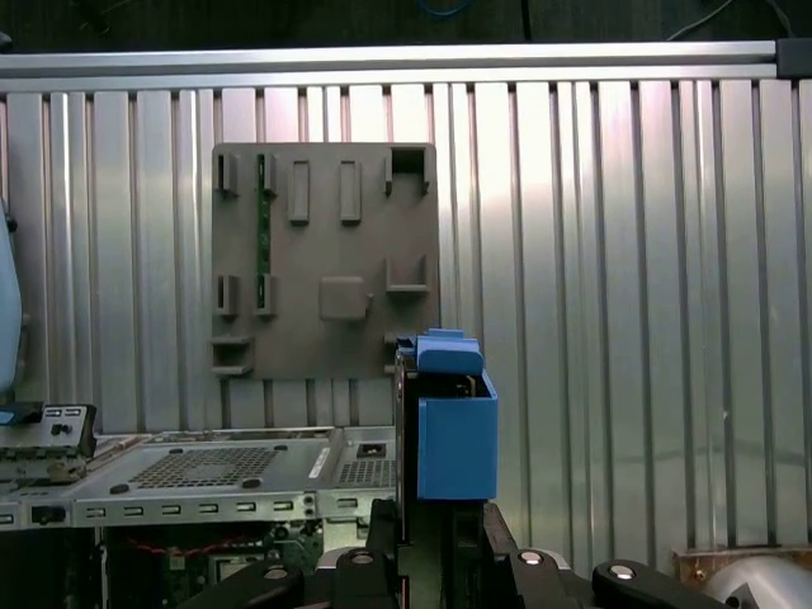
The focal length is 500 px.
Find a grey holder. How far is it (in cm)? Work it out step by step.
Location: (325, 235)
Edge pixels: (325, 144), (325, 377)
Size in the image = 377 - 144 = 233 px
Real size: about 21.2 cm
Distance from the camera = focal length * real size / size in the image = 500 * 21.2 / 233 = 45.5 cm
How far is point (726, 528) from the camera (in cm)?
47.4
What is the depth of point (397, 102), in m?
0.468
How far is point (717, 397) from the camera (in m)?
0.474
